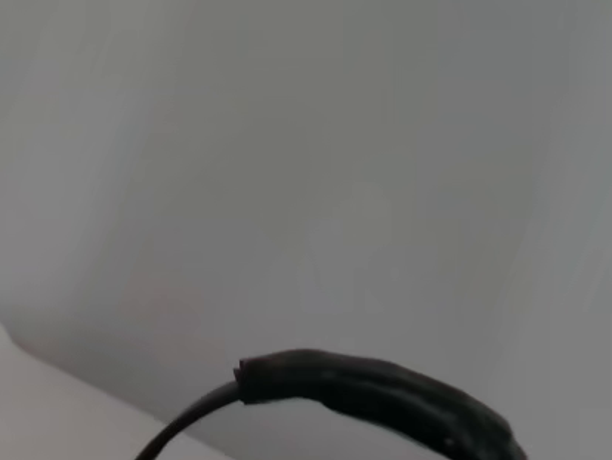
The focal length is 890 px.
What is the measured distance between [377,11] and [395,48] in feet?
0.075

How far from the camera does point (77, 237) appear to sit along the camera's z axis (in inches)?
23.01

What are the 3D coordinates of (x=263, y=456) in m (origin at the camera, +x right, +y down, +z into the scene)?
(-0.024, 0.132, 0.532)

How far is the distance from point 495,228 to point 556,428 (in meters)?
0.108

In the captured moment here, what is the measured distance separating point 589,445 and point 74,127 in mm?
363

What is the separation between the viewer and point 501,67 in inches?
18.33

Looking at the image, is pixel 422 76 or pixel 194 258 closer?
pixel 422 76

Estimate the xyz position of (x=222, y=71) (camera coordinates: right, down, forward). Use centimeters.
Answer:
(-5.0, -9.4, 53.3)

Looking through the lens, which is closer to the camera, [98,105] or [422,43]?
[422,43]

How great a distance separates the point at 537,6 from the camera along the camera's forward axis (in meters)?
0.455

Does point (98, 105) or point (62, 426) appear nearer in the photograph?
point (62, 426)

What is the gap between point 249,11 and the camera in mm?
521

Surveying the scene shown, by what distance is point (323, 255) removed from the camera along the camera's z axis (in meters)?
0.515

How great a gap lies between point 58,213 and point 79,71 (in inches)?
3.64

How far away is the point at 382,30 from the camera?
0.489 m

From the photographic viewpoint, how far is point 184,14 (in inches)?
21.23

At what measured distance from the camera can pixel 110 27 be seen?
1.845ft

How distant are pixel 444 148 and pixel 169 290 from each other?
194 millimetres

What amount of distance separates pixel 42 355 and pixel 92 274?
63 millimetres

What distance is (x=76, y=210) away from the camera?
584 mm

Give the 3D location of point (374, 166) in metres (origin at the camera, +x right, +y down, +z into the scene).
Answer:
(0.038, -0.036, 0.499)
